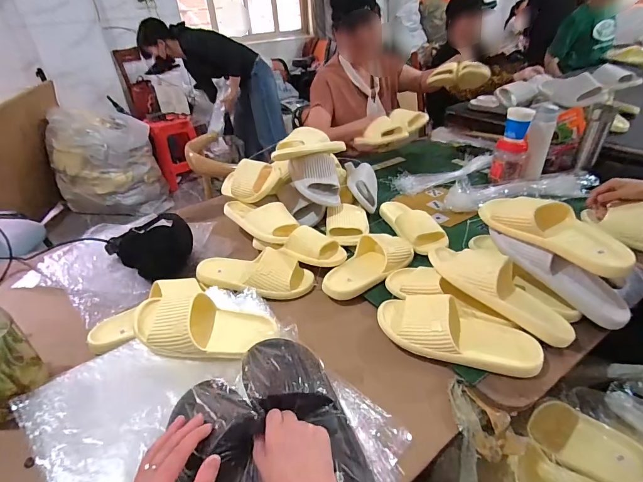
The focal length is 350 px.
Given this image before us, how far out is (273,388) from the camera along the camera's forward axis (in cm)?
46.3

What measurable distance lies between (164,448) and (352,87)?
4.402 feet

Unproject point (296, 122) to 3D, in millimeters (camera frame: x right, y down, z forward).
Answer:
(-123, -575, 1704)

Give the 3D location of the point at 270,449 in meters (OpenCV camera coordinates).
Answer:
(-0.057, 0.235, 0.397)

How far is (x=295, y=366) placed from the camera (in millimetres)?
503

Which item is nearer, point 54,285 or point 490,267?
point 490,267

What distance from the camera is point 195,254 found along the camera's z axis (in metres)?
0.88

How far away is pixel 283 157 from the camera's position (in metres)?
0.89

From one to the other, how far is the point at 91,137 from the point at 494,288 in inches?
94.82

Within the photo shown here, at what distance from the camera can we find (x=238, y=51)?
7.130ft

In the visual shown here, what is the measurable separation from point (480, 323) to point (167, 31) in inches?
93.59

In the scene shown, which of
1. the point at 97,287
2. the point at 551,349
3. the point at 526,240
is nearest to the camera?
the point at 551,349

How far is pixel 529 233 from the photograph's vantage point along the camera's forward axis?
64.5cm

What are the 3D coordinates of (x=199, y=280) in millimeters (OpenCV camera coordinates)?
(-258, 83, 744)

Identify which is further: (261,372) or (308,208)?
(308,208)

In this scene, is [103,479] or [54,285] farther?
[54,285]

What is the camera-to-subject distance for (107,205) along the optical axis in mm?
2358

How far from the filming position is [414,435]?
1.575 feet

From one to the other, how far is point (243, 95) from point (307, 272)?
192.6cm

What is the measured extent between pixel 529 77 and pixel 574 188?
94.2cm

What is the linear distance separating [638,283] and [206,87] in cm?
241.2

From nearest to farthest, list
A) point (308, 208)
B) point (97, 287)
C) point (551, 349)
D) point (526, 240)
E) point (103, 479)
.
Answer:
point (103, 479)
point (551, 349)
point (526, 240)
point (97, 287)
point (308, 208)

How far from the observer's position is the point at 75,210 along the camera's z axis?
95.22 inches
